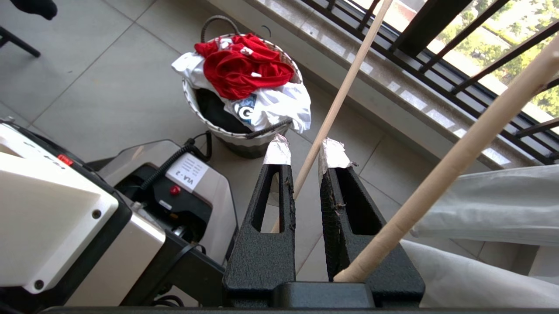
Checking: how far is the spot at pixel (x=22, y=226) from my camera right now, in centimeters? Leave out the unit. 26.5
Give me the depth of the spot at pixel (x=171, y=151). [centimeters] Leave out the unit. 90.4
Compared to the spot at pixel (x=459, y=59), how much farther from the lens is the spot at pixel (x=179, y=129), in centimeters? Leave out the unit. 29.5
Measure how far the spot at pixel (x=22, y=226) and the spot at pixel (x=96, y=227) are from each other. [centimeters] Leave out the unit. 8.3
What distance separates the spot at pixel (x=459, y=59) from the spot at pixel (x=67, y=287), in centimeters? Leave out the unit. 108.1
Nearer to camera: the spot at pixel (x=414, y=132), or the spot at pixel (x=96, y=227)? spot at pixel (x=96, y=227)
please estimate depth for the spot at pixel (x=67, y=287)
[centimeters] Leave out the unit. 31.7
